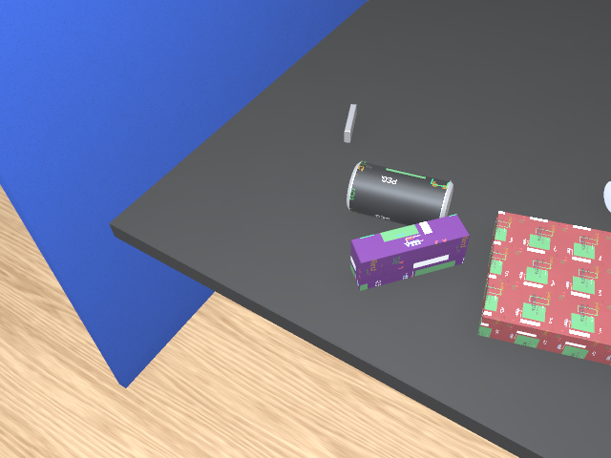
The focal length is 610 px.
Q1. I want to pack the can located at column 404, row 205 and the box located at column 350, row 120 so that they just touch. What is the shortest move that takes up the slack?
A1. 9.3cm.

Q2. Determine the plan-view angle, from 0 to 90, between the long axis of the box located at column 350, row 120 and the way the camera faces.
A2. 14°.

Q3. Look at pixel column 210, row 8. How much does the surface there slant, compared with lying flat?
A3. 90°.

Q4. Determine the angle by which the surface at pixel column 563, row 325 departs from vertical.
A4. 90°.

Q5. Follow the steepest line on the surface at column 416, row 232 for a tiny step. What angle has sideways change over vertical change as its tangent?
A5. 90°.

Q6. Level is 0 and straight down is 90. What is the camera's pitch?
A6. 49°.

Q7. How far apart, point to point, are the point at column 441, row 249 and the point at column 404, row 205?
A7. 7.3cm.

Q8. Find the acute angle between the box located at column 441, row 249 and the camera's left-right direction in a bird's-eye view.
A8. 15°.

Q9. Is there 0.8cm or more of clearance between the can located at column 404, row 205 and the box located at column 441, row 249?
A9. No.

